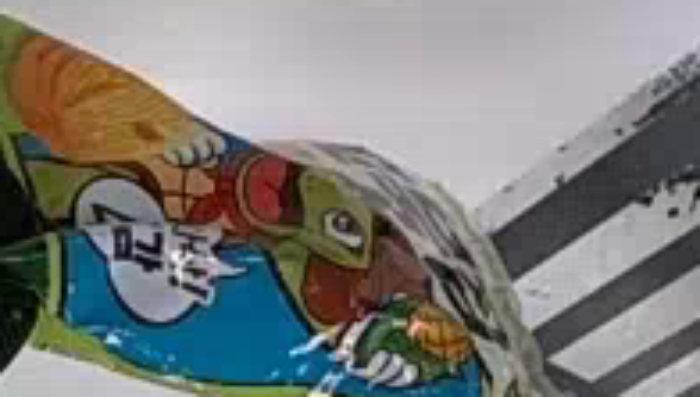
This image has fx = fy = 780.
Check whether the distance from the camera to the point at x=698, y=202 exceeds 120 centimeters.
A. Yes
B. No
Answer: A.
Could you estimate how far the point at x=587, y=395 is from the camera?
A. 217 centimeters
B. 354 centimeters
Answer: B.
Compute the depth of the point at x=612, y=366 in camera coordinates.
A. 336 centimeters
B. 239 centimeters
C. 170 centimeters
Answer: A.
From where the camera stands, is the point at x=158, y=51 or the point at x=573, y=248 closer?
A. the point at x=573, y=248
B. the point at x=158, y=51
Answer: B.
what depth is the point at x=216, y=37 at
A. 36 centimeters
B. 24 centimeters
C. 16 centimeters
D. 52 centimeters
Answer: A.
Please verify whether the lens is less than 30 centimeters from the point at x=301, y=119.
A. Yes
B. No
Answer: B.
